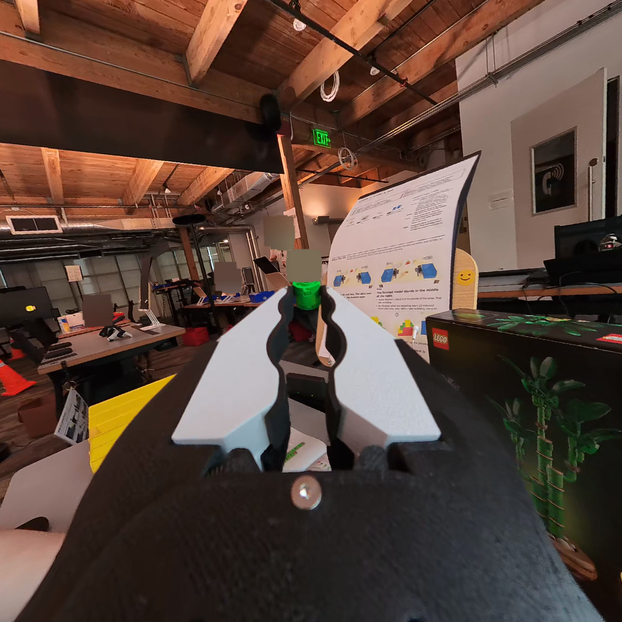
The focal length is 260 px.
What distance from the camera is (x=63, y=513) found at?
18.54 inches

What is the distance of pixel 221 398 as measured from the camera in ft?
0.24

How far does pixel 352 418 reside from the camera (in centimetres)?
6.9

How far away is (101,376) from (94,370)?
6.9 centimetres

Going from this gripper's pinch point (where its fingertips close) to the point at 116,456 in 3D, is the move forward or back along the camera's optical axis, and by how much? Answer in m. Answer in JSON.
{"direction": "back", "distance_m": 0.093}

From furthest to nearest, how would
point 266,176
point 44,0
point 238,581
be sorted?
1. point 266,176
2. point 44,0
3. point 238,581

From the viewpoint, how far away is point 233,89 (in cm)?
316.1

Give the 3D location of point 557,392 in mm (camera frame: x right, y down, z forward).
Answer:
(197, 65, 209)

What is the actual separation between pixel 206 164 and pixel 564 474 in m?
3.55

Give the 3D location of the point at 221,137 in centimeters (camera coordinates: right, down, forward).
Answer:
(-104.9, -204.2, 306.6)

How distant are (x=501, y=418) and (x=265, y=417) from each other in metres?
0.29

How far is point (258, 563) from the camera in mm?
42

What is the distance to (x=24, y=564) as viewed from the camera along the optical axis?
342 mm

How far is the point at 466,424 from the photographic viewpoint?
0.218ft

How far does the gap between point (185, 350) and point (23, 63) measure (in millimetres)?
3597

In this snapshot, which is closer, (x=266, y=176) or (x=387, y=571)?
(x=387, y=571)

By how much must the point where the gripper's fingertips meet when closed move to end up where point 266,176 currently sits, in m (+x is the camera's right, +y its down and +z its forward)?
(-0.777, -2.321, 4.373)

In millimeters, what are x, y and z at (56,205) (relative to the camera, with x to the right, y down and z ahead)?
(-4777, -1982, 4905)

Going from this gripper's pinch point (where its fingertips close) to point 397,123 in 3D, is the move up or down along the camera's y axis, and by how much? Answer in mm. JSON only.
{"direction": "up", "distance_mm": 3504}

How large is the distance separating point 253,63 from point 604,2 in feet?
12.00

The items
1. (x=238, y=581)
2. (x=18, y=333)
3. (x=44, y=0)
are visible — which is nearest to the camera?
(x=238, y=581)

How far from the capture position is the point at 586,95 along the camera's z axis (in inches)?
106.70

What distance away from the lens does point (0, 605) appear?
0.31m

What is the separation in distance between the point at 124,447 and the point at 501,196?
4796mm

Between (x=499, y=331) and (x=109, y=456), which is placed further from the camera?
(x=499, y=331)

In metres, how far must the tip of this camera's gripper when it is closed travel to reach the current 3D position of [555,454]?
0.26
